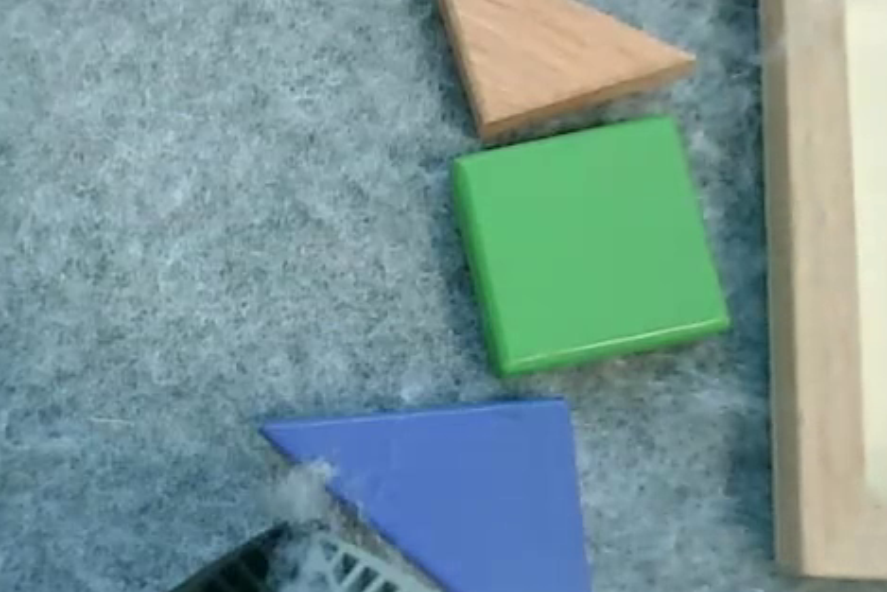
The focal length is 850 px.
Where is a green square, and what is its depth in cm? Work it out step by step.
Position in the image: (581, 224)
Endpoints: (473, 270), (702, 221)
Size in the image = √((702 - 473)² + (270 - 221)²) = 234 px
True size ≈ 3.5 cm
Depth = focal length · true size / size in the image = 850 · 3.5 / 234 = 12.7 cm
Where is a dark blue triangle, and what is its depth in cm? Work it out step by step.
Position in the image: (468, 485)
Endpoints: (426, 572), (567, 409)
Size in the image = √((567 - 426)² + (572 - 409)²) = 216 px
True size ≈ 3.2 cm
Depth = focal length · true size / size in the image = 850 · 3.2 / 216 = 12.6 cm
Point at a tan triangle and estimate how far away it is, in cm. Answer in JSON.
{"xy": [539, 53], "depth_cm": 13.4}
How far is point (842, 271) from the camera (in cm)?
12.6
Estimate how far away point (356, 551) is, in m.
0.119
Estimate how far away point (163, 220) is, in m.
0.146
